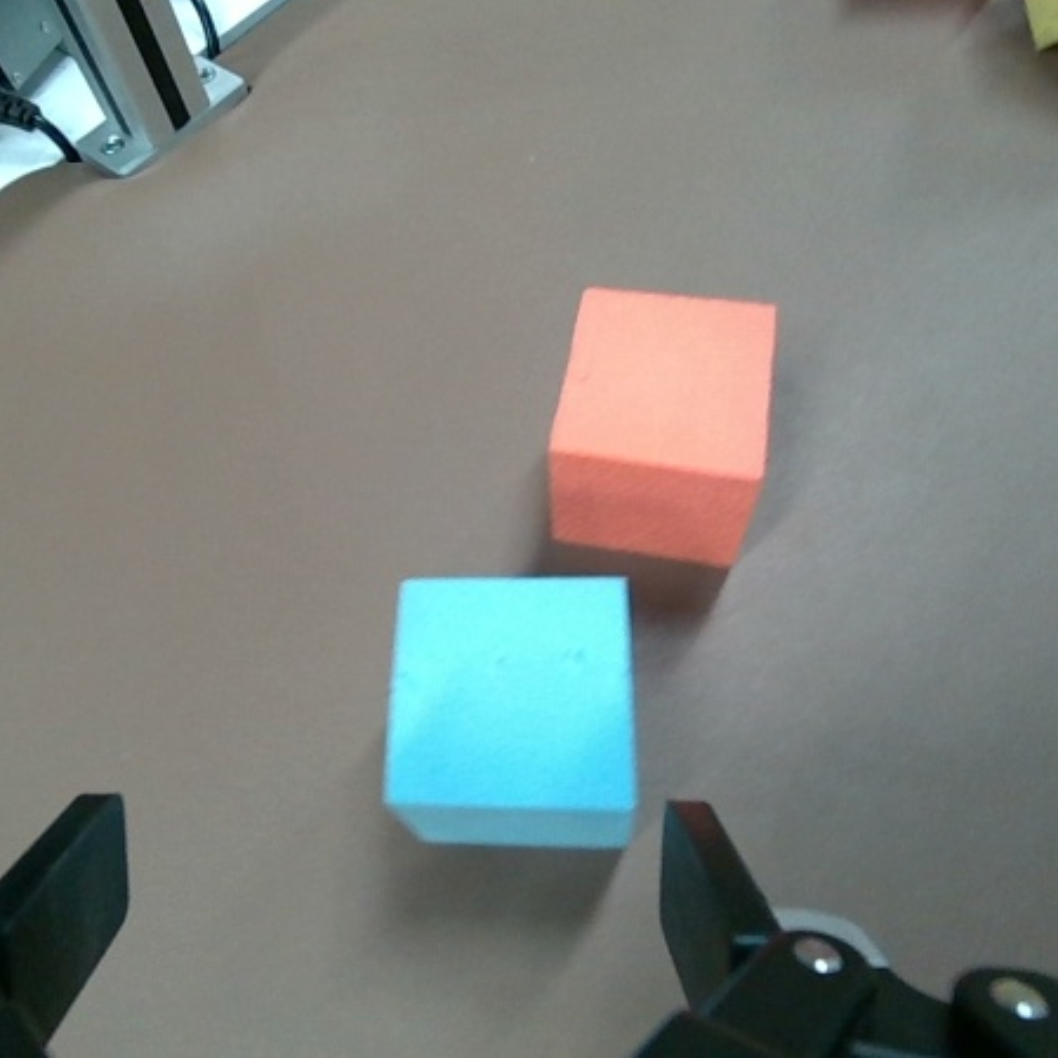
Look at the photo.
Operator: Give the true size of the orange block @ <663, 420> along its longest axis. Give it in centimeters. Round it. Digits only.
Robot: 8
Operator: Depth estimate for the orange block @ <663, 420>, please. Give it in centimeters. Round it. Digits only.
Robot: 26
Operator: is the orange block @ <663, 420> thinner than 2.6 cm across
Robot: Nope.
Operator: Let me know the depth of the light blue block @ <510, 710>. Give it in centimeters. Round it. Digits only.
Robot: 23
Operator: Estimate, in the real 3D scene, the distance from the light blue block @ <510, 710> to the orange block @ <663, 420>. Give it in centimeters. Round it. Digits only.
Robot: 10
